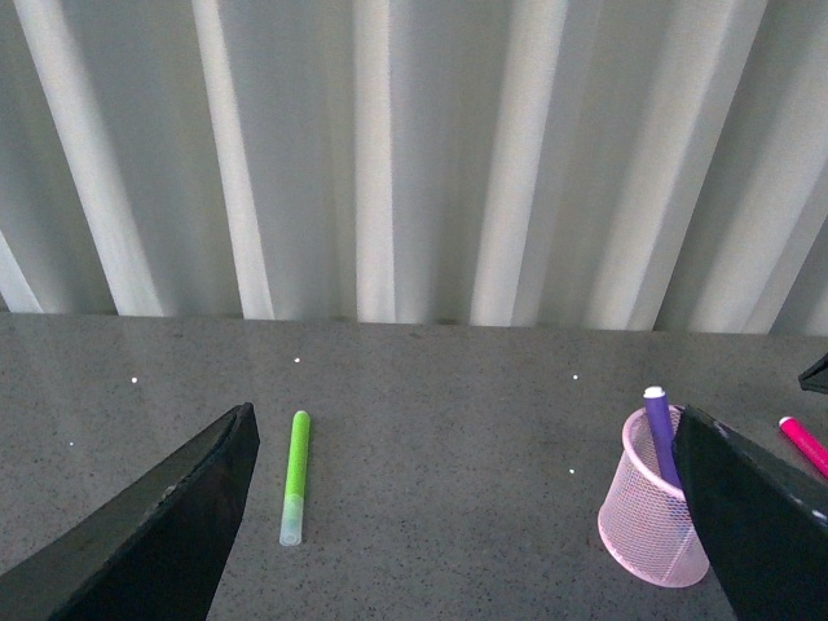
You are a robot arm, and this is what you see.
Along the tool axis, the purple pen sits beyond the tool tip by two hundred thirteen millimetres.
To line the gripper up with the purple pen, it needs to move one hundred sixty-seven millimetres right.
